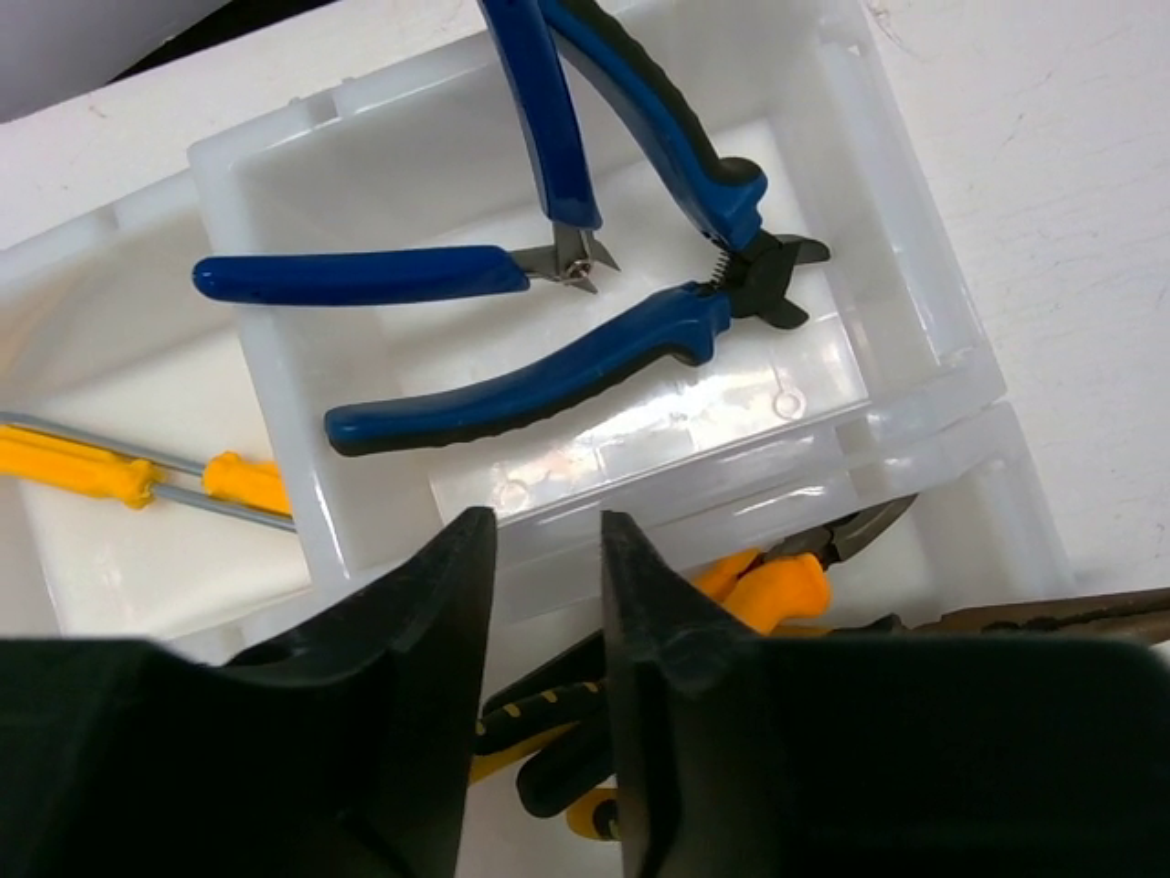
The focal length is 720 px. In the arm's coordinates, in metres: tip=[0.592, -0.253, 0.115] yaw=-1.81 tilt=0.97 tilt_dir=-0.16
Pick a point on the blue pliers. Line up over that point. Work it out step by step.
Blue pliers: pixel (680, 321)
Going straight down, the gripper lands at: (551, 525)
Gap right in the picture ≈ 0.029 m
Gap up in the picture ≈ 0.052 m
Picture right, in the arm's axes = (cos(yaw), sin(yaw)) = (cos(-1.81), sin(-1.81)) = (-0.237, -0.972)
Picture up, in the arm's axes = (-sin(yaw), cos(yaw)) = (0.972, -0.237)
Move = gap right · picture right + gap up · picture up = 0.029 · (-0.237, -0.972) + 0.052 · (0.972, -0.237) = (0.044, -0.041) m
Target = tip + move = (0.592, -0.253) + (0.044, -0.041) = (0.636, -0.294) m
Length of the move = √(0.044² + (-0.041)²) = 0.060 m
Lined up before the move (within 0.02 m)? 0.060 ≥ 0.02, so no
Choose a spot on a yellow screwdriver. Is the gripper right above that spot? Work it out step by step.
Yellow screwdriver: pixel (79, 461)
Going straight down, the gripper lands at: (551, 525)
Gap right in the picture ≈ -0.176 m
Gap up in the picture ≈ 0.019 m
Picture right, in the arm's axes = (cos(yaw), sin(yaw)) = (cos(-1.81), sin(-1.81)) = (-0.237, -0.972)
Picture up, in the arm's axes = (-sin(yaw), cos(yaw)) = (0.972, -0.237)
Move = gap right · picture right + gap up · picture up = -0.176 · (-0.237, -0.972) + 0.019 · (0.972, -0.237) = (0.060, 0.167) m
Target = tip + move = (0.592, -0.253) + (0.060, 0.167) = (0.652, -0.086) m
Length of the move = √(0.060² + 0.167²) = 0.177 m
Lined up (within 0.02 m)? 0.177 ≥ 0.02, so no
